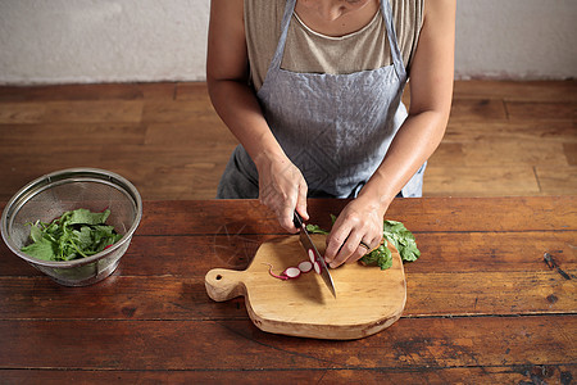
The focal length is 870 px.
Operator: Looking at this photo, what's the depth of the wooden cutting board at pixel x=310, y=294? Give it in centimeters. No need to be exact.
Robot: Roughly 158 centimeters
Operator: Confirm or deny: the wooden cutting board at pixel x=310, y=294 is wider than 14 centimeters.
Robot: Yep
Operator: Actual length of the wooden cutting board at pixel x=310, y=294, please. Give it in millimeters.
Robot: Roughly 361 millimeters
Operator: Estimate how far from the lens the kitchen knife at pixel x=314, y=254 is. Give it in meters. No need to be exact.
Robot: Roughly 1.61 meters
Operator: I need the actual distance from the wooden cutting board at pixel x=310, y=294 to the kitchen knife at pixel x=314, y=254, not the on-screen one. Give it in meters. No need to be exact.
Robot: Roughly 0.08 meters
